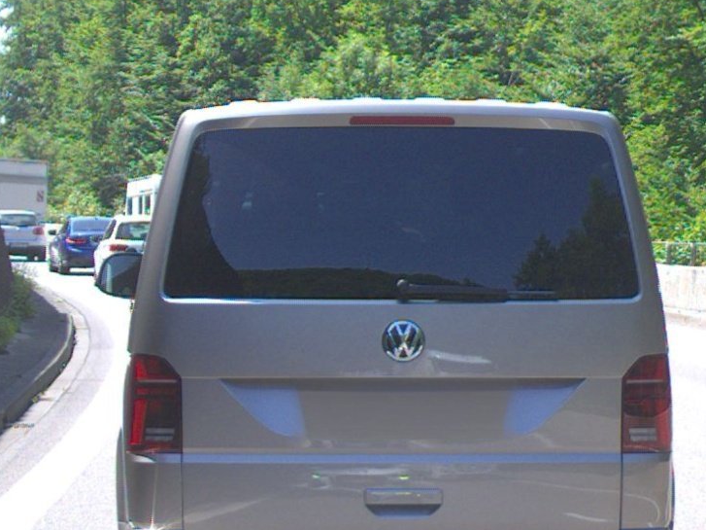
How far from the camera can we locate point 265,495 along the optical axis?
33.8 feet

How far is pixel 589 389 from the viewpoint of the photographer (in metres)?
10.3

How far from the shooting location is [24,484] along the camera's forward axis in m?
19.4

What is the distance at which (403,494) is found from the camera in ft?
33.7

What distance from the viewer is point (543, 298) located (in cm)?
1025

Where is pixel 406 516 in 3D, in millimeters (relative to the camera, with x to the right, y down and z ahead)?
(165, 768, 10245)

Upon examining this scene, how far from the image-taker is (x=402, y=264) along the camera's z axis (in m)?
10.4

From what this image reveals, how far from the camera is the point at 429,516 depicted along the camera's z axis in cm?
1025

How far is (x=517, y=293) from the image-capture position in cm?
1031

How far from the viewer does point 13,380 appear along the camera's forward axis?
2851 centimetres
